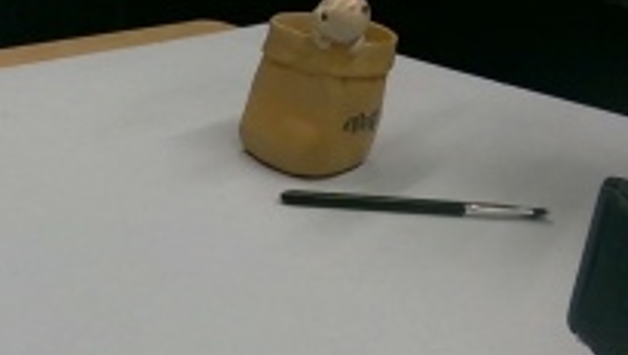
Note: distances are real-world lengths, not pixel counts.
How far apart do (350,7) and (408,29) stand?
2.231ft

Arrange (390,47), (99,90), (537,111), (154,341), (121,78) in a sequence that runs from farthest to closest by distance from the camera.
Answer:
(537,111) > (121,78) > (99,90) > (390,47) > (154,341)

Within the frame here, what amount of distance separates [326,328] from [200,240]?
0.249 feet

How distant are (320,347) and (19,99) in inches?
11.04

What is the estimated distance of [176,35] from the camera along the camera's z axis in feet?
2.270

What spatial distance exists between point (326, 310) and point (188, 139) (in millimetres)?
178

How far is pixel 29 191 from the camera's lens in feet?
1.021

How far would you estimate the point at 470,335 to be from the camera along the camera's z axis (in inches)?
10.98

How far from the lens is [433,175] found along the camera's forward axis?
426 mm

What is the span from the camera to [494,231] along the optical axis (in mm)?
371

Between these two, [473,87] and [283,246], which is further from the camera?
[473,87]

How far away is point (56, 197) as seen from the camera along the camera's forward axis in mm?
311

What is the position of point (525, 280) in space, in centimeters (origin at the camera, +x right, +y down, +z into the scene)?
(9.7, 4.9, 32.9)

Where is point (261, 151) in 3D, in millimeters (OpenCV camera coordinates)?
(-31, -15, 388)

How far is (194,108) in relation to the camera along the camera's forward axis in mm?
460

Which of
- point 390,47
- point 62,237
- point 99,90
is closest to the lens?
point 62,237

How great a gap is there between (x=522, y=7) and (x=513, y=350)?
68.9 cm

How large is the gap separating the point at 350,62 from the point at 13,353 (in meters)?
0.230

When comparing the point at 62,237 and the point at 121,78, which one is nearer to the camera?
the point at 62,237

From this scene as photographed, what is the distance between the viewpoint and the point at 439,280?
0.313m

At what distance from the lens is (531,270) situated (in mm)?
338

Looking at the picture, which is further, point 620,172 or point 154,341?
point 620,172

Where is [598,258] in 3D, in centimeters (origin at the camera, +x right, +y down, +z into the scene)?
(3.5, 1.0, 9.0)
